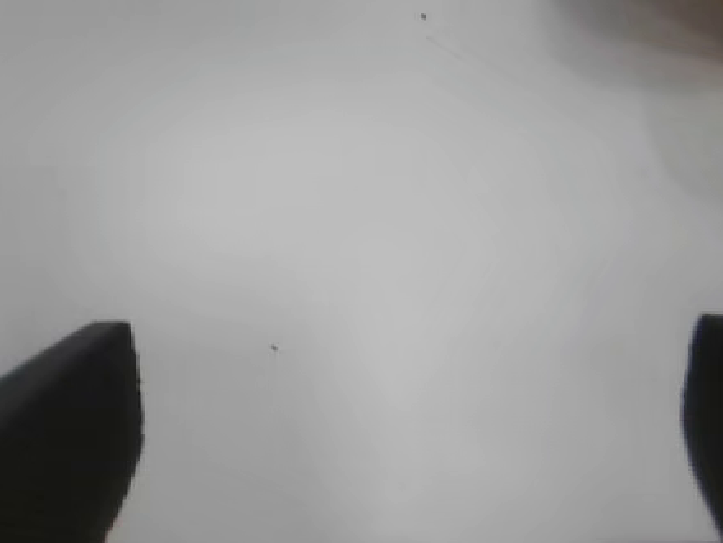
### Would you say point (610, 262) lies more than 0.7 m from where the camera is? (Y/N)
N

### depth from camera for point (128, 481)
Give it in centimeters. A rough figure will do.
13 cm

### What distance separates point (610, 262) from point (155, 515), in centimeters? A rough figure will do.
20 cm

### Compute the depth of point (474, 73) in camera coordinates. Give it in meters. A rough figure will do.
0.38 m

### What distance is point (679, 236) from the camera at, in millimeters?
353 mm

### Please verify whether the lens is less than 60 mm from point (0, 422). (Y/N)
N

